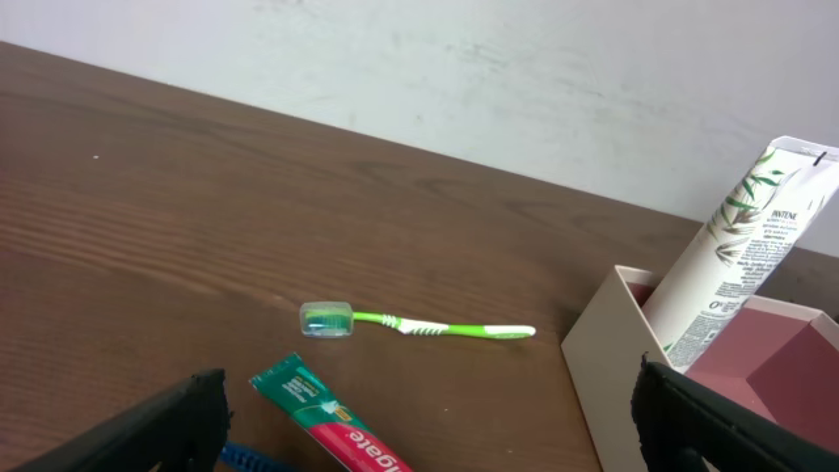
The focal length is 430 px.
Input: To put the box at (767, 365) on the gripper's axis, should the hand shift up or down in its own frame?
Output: Down.
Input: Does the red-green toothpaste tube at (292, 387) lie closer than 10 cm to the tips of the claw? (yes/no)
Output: No.
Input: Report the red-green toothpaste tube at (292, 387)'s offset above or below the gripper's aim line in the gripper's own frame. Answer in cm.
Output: Down by 12.1 cm.
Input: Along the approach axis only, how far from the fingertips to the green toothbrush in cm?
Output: 17.9 cm.
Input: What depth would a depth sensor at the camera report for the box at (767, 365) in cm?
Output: 35.9 cm.
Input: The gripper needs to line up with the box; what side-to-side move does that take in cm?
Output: Right by 29.4 cm.
